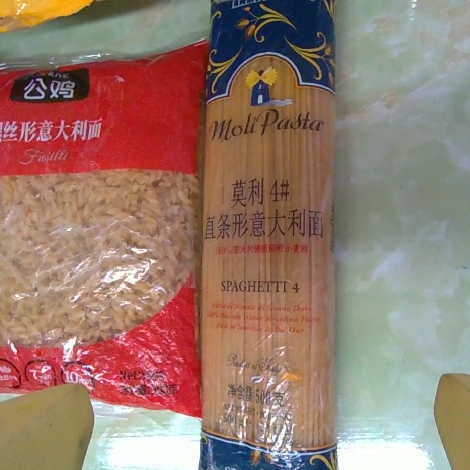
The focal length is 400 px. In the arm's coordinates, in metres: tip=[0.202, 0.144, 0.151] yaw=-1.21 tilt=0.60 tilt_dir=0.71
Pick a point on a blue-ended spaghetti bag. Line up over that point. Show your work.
Blue-ended spaghetti bag: at (267, 254)
Where the gripper would land: (313, 341)
Error right in the picture ≈ -0.022 m
Error up in the picture ≈ 0.046 m
Picture right, in the arm's axes = (cos(yaw), sin(yaw)) = (cos(-1.21), sin(-1.21)) = (0.353, -0.936)
Picture up, in the arm's axes = (-sin(yaw), cos(yaw)) = (0.936, 0.353)
Move = error right × picture right + error up × picture up = -0.022 × (0.353, -0.936) + 0.046 × (0.936, 0.353) = (0.035, 0.037) m
Goal = tip + move = (0.202, 0.144) + (0.035, 0.037) = (0.237, 0.181) m
Distance to move = √(0.035² + 0.037²) = 0.051 m
Already lined up (within 0.02 m)? 0.051 ≥ 0.02, so no
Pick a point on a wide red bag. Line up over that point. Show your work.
Wide red bag: at (81, 244)
Where the gripper would land: (313, 341)
Error right in the picture ≈ -0.131 m
Error up in the picture ≈ 0.057 m
Picture right, in the arm's axes = (cos(yaw), sin(yaw)) = (cos(-1.21), sin(-1.21)) = (0.353, -0.936)
Picture up, in the arm's axes = (-sin(yaw), cos(yaw)) = (0.936, 0.353)
Move = error right × picture right + error up × picture up = -0.131 × (0.353, -0.936) + 0.057 × (0.936, 0.353) = (0.007, 0.143) m
Goal = tip + move = (0.202, 0.144) + (0.007, 0.143) = (0.209, 0.287) m
Distance to move = √(0.007² + 0.143²) = 0.143 m
Already lined up (within 0.02 m)? 0.143 ≥ 0.02, so no
